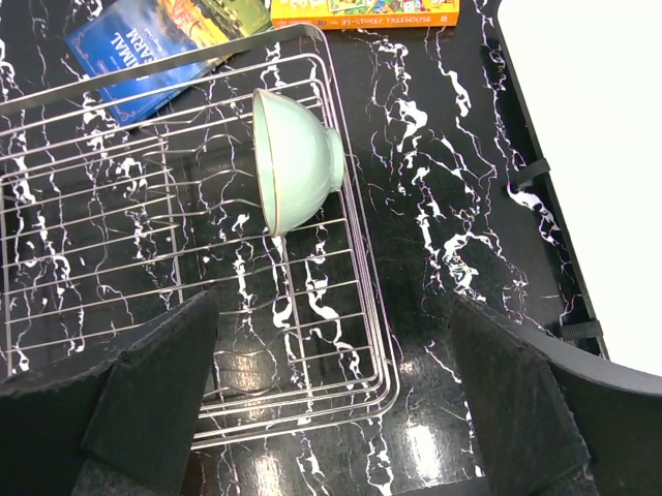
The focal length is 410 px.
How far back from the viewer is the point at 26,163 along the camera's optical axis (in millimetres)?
468

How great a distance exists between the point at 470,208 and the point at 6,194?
518mm

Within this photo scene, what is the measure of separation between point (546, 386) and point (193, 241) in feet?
1.300

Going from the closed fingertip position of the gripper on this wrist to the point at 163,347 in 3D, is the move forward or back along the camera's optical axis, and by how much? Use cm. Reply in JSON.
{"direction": "back", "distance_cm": 4.6}

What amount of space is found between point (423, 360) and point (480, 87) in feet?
0.918

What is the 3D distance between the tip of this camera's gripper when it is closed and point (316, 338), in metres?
0.253

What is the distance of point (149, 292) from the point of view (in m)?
0.421

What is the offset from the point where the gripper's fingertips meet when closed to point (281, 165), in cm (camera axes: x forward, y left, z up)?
(13.4, 3.6, 8.0)

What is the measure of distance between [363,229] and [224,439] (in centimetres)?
24.5

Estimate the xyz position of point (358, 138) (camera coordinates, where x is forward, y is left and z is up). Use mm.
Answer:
(420, -24, 118)

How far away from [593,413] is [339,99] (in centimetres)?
40.8

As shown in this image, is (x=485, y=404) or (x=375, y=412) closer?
(x=485, y=404)

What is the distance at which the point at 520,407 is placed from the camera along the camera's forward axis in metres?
0.092

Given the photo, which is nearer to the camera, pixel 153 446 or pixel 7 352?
pixel 153 446

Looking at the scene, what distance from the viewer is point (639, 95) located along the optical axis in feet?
1.032

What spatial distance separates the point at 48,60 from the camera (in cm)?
48.7

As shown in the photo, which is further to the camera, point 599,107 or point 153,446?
point 599,107

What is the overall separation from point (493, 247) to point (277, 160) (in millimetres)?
226

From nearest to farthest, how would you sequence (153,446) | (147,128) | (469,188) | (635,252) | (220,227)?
(153,446) → (635,252) → (469,188) → (220,227) → (147,128)

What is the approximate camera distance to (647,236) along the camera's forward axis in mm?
315

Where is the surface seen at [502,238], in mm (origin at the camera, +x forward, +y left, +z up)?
(386, -160, 14)

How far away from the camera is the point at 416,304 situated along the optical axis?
0.387 metres

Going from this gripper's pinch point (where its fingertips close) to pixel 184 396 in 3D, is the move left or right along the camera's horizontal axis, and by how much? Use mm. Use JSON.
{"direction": "left", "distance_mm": 42}

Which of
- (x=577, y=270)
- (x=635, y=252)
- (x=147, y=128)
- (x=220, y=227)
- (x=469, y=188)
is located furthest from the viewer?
(x=147, y=128)

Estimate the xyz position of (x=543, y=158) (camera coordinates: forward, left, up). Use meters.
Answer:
(0.360, -0.186, 0.084)

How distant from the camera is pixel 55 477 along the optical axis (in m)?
0.067

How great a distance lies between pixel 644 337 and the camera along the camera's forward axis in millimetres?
317
